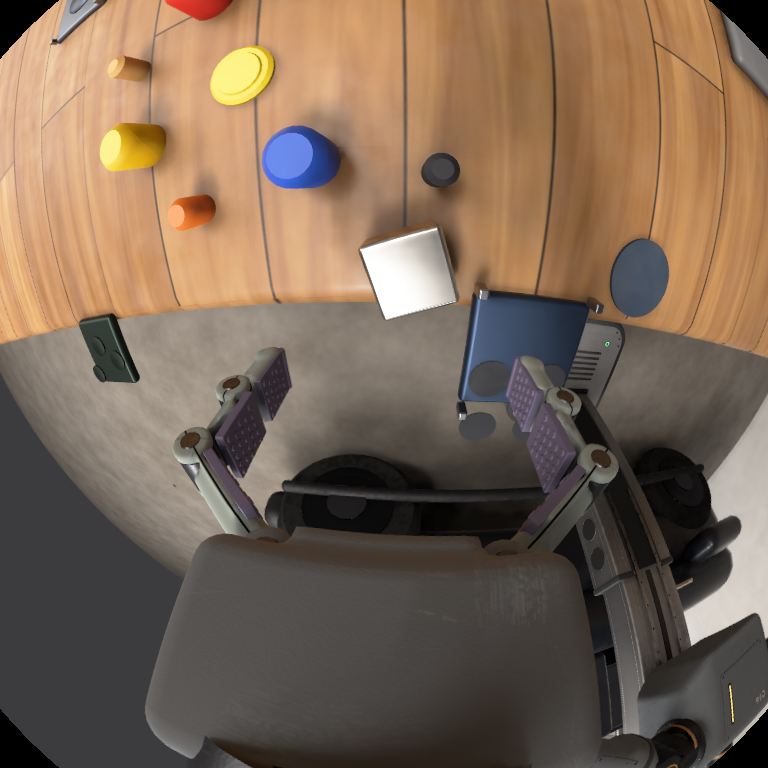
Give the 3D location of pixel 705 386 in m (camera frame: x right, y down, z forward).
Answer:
(2.069, 0.016, 1.159)

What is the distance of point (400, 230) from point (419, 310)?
0.052 m

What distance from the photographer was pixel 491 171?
154mm

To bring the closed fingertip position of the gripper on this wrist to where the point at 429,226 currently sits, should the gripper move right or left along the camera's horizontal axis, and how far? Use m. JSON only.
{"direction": "right", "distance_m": 0.018}

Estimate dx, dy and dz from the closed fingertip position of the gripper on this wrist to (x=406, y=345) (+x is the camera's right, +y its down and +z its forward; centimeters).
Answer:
(8.2, -14.6, 105.5)

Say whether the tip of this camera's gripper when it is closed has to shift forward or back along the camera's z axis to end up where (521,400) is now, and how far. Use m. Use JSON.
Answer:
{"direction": "back", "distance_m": 0.018}

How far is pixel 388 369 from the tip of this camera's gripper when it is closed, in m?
1.129

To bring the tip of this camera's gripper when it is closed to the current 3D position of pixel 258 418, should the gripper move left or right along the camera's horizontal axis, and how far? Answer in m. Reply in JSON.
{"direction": "left", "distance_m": 0.057}

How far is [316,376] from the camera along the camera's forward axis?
1.313 meters

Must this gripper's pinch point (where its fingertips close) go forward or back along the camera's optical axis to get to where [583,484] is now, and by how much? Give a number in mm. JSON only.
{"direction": "back", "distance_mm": 69}

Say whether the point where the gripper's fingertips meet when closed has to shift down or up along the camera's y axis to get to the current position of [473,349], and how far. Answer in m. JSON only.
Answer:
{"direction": "up", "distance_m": 0.020}

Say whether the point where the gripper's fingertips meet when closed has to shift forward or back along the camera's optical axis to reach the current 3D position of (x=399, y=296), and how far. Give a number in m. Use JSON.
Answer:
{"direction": "forward", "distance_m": 0.037}

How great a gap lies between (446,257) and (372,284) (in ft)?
0.152

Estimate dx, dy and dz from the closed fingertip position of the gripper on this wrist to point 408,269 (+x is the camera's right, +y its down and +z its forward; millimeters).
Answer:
(7, -59, 27)

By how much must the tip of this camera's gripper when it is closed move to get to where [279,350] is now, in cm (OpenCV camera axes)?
(-5.5, -0.9, -0.6)

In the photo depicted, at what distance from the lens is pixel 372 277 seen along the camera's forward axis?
170mm

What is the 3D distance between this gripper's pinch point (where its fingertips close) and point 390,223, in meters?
0.108

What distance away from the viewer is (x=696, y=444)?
4.811 ft

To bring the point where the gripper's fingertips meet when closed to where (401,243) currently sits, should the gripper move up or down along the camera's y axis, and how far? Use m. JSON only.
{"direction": "up", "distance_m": 0.072}

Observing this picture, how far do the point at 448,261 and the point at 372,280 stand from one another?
0.150ft
